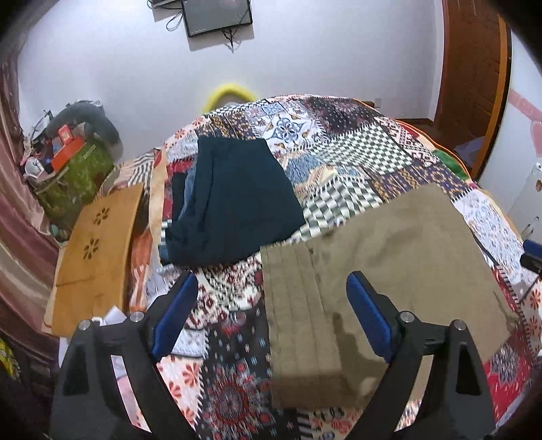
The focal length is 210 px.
Question: How far away does the patchwork bedspread at pixel (x=338, y=149) sit from the point where this was shot?
Answer: 51.2cm.

Question: If you measured from the camera, would the wooden board at pixel (x=98, y=246) or the point at (x=281, y=133) be closer?
Answer: The wooden board at pixel (x=98, y=246).

Question: Where along the depth axis is the folded dark navy garment at pixel (x=234, y=202), counting from the camera?
Answer: 38.7cm.

